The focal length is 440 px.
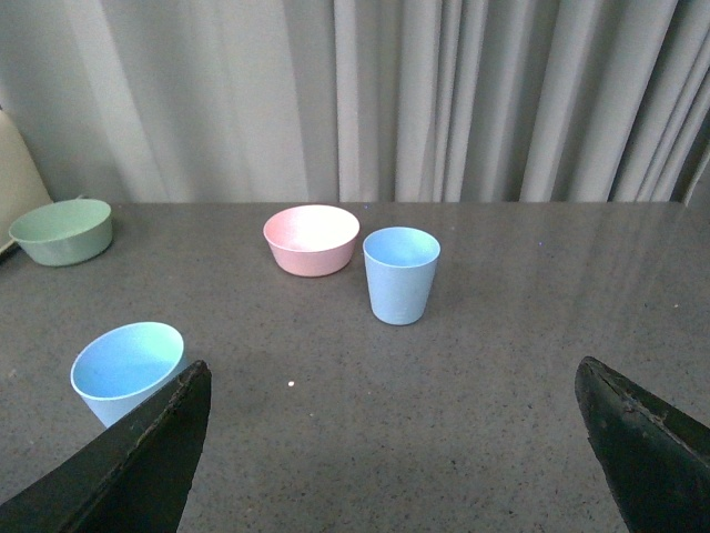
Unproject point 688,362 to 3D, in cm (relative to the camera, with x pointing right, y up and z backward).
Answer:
(31.9, -8.7, -41.9)

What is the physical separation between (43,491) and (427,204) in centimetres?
69.6

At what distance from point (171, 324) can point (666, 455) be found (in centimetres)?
47.0

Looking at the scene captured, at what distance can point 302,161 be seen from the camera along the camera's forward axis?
69.4 centimetres

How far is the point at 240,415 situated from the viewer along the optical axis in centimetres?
37.2

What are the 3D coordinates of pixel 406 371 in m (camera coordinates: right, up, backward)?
(0.048, -0.093, -0.413)

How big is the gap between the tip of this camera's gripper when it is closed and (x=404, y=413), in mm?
291

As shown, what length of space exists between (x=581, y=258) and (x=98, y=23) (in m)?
0.710

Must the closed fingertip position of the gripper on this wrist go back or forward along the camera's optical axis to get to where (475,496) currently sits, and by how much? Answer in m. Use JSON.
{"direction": "forward", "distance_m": 0.211}

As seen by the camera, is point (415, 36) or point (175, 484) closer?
point (175, 484)

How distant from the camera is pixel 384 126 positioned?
67.4cm

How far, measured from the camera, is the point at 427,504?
30.7cm

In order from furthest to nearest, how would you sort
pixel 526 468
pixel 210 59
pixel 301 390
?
pixel 210 59 → pixel 301 390 → pixel 526 468

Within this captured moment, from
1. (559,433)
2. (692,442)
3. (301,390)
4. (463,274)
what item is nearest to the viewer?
(692,442)

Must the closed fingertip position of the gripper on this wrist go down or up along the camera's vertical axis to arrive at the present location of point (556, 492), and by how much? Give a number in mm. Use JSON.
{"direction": "down", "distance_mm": 135}

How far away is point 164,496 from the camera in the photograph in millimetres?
80

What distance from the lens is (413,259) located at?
48.0cm

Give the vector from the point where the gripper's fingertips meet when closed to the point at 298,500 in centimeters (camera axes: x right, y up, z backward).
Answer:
(-4.8, -13.9, -21.0)

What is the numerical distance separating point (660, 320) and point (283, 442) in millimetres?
413

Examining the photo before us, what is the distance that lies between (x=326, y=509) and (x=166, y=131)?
595mm

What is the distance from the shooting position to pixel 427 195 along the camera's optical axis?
724mm

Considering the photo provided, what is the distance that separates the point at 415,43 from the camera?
22.79 inches

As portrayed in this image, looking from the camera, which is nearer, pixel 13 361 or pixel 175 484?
pixel 175 484

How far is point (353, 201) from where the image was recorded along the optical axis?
73.5cm

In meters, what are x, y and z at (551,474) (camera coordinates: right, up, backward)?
(0.146, -0.150, -0.325)

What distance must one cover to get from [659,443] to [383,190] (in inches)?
26.89

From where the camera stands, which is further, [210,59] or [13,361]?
[210,59]
